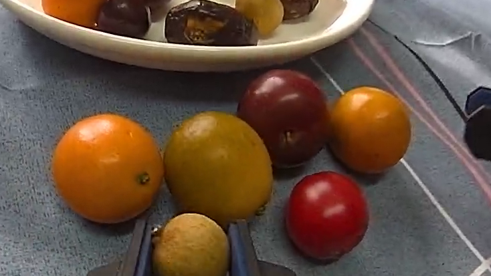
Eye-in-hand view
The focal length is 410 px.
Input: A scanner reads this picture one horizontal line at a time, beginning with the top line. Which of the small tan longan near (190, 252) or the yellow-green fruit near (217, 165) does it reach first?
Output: the yellow-green fruit
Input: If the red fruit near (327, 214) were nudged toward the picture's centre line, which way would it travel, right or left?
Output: left
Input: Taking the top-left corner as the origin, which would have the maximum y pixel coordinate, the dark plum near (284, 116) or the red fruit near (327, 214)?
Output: the red fruit
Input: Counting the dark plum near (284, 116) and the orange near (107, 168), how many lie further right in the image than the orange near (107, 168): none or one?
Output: one
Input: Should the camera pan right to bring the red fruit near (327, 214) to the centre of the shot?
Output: yes
